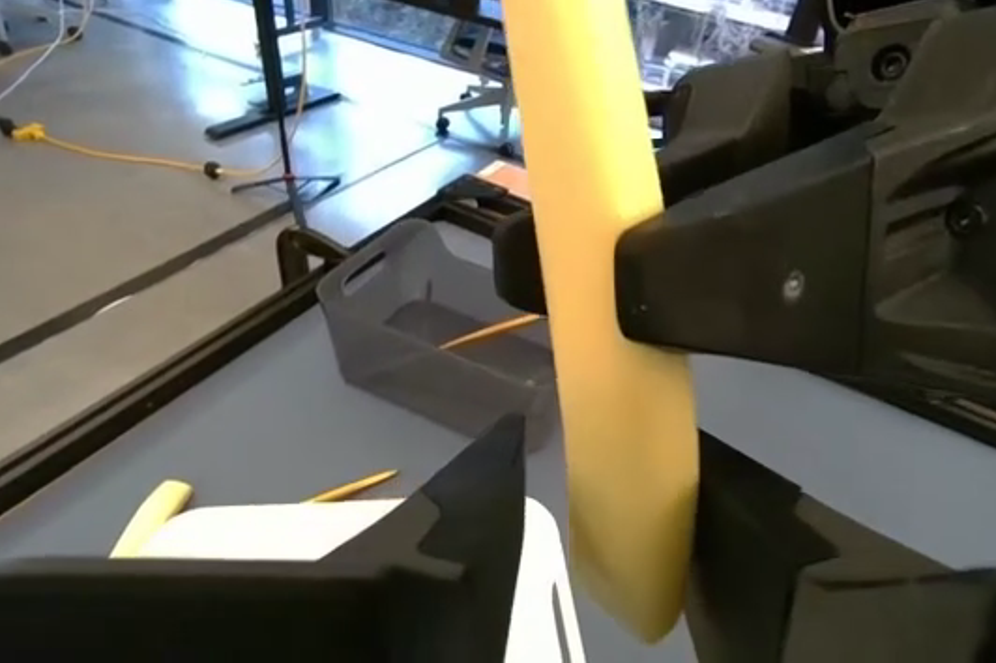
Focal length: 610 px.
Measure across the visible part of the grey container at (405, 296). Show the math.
Real size ≈ 20.8 cm
Edge pixels: (348, 258), (541, 444)
Size in the image = √((541 - 348)² + (444 - 258)²) = 268 px
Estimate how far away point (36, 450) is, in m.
0.374
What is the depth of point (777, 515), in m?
0.068
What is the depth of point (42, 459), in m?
0.371
